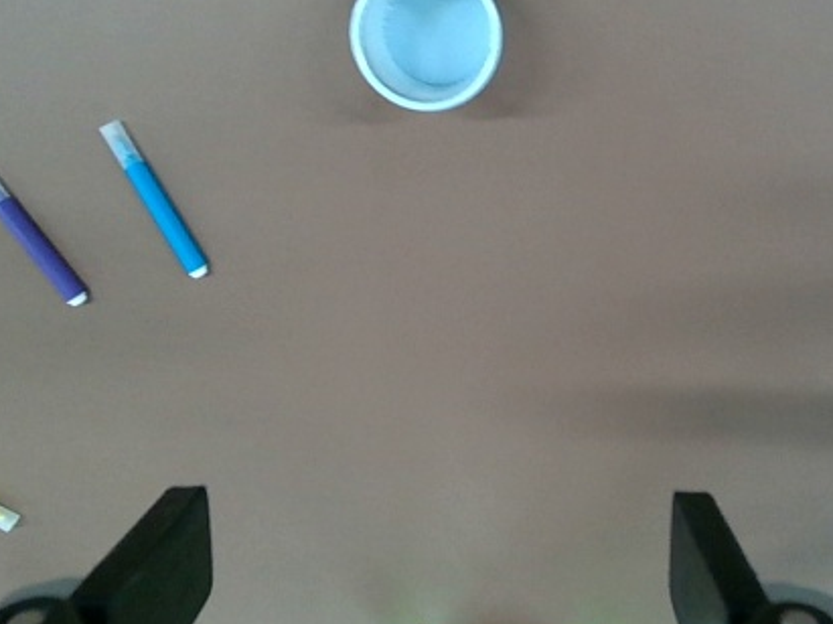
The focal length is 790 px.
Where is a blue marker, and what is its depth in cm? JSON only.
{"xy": [124, 150], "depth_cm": 59.0}
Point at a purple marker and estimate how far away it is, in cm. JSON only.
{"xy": [39, 248], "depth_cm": 60.8}
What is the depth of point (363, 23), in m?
0.482
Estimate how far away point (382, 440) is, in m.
0.659
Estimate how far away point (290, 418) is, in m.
0.655
